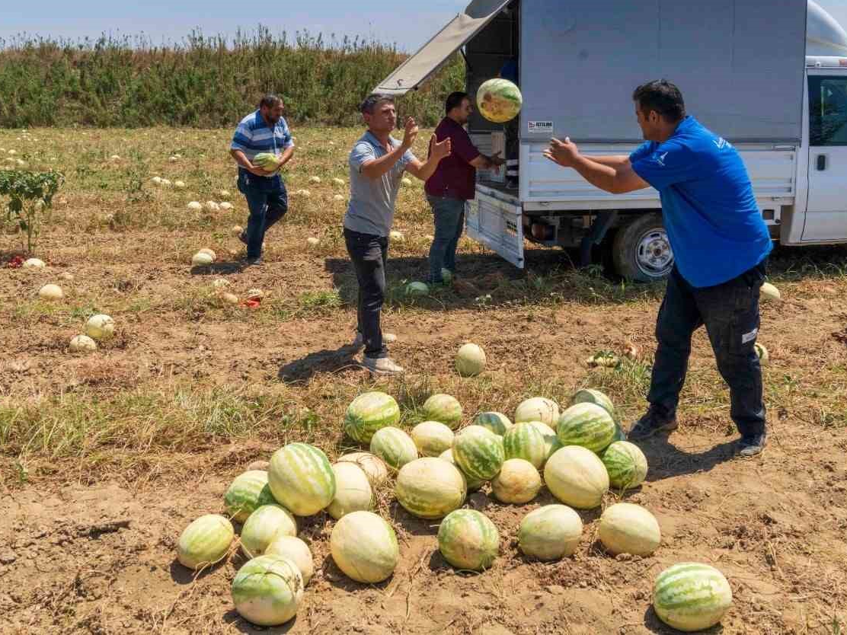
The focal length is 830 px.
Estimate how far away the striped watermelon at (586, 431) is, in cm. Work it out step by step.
Edge pixels: (555, 428), (617, 428)
True span: about 34.1 cm
Apparent span = 617 - 555 = 62 px
Distance = focal length * true span / apparent span = 830 * 34.1 / 62 = 456.5 cm
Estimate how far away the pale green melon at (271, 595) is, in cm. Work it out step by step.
Edge pixels: (230, 590), (303, 589)
True span: about 29.3 cm
Apparent span = sqrt((303 - 230)^2 + (590 - 589)^2) = 73 px
Distance = focal length * true span / apparent span = 830 * 29.3 / 73 = 333.1 cm
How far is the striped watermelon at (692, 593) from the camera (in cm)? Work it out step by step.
Edge pixels: (651, 597), (732, 597)
True span: about 33.0 cm
Apparent span = 732 - 651 = 81 px
Distance = focal length * true span / apparent span = 830 * 33.0 / 81 = 338.1 cm
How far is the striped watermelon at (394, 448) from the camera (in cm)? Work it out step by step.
Edge pixels: (377, 430), (416, 459)
True span: about 27.0 cm
Apparent span = sqrt((416 - 377)^2 + (459 - 430)^2) = 49 px
Distance = focal length * true span / apparent span = 830 * 27.0 / 49 = 457.3 cm
